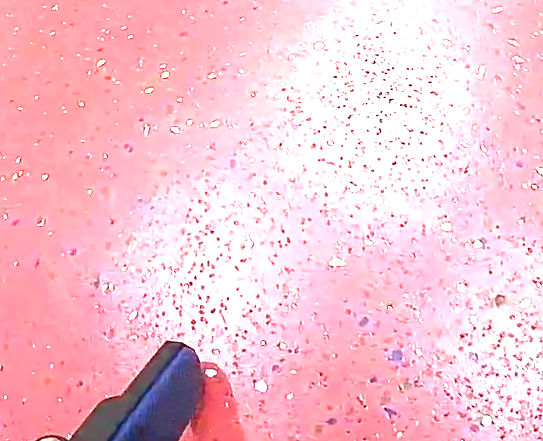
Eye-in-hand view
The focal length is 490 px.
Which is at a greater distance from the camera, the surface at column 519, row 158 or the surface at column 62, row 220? surface at column 62, row 220
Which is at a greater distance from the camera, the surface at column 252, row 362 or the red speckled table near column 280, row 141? red speckled table near column 280, row 141
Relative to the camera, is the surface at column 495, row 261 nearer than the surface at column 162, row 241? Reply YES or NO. YES
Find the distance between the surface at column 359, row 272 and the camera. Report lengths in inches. 4.9
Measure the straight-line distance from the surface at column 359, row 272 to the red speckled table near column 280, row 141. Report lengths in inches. 2.0
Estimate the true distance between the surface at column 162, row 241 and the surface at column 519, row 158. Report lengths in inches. 4.3
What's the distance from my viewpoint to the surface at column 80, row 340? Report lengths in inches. 5.4
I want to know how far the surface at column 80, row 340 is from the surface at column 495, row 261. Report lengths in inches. 4.8
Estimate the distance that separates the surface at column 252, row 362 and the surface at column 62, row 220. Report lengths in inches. 3.3
